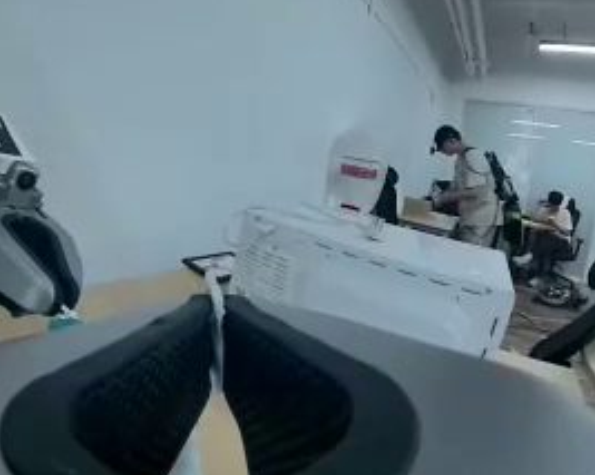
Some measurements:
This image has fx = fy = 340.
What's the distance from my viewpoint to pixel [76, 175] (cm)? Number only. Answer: 71.2
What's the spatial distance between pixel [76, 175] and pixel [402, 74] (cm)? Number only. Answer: 273.2
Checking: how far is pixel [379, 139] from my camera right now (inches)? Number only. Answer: 71.8
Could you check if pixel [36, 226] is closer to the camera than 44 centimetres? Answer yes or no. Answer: Yes
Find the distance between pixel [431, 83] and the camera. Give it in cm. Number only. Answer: 366.7
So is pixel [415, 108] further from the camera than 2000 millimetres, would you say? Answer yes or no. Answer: Yes
